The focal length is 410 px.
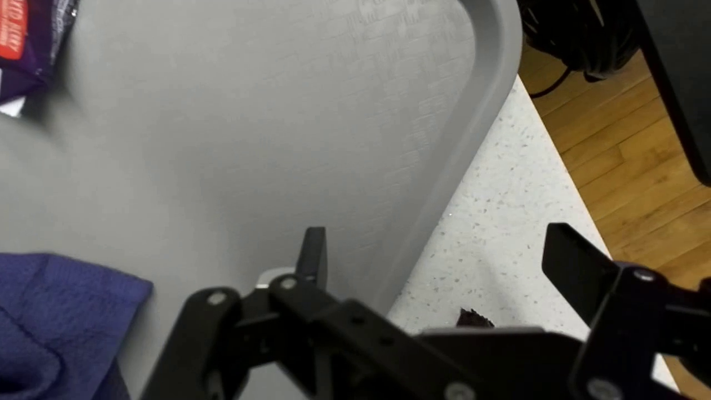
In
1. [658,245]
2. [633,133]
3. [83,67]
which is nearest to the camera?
[83,67]

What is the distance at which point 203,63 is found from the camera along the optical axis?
9.03 inches

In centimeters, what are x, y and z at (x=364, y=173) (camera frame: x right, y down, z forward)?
(0.3, -1.3, 24.6)

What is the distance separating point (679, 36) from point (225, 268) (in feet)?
1.081

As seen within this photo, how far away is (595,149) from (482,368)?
1.209 m

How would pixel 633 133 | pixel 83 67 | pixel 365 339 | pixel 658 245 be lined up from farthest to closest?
pixel 658 245 > pixel 633 133 > pixel 83 67 > pixel 365 339

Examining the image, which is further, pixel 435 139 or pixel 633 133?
pixel 633 133

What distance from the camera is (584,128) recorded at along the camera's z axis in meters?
1.092

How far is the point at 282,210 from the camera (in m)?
0.251

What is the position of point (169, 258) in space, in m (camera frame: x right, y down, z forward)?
(-0.120, 0.040, 0.257)

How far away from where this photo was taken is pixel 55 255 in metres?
0.250

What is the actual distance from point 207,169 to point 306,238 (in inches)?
4.86

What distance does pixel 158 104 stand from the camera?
23.5 centimetres

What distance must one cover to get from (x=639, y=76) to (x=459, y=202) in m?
1.092

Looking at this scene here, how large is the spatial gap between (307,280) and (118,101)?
18.9cm

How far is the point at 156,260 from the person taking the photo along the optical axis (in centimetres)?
25.8

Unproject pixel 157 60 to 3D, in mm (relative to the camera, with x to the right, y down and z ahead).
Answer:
(-114, -76, 229)

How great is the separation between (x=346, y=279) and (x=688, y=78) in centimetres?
26.3

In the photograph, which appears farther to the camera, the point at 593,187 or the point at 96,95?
the point at 593,187

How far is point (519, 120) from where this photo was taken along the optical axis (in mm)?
242

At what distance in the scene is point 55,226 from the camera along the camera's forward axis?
0.251 m

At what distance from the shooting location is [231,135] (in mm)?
240

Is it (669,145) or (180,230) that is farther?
(669,145)
